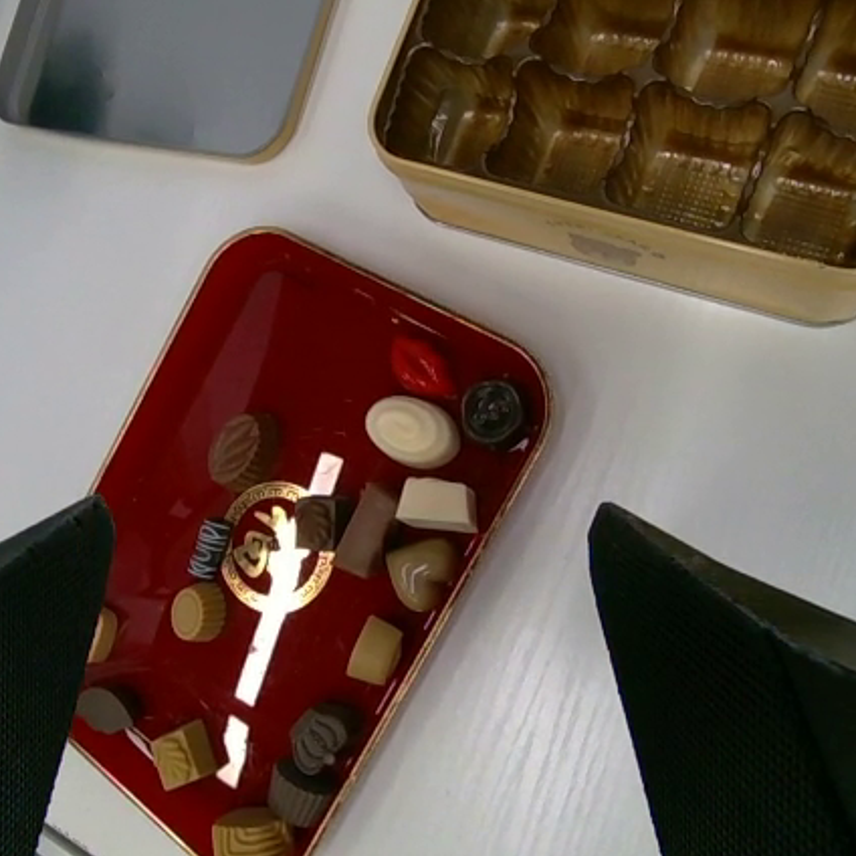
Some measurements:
Looking through the camera, the red tray is about 34.9 cm away.
The breadth of the chocolate near (491,406) is about 2.3 cm.
The camera sees the chocolate near (491,406) at a depth of 29.7 cm.
A straight line from the gold tin near (733,124) to the red tray near (285,332) would be 19.0 cm long.
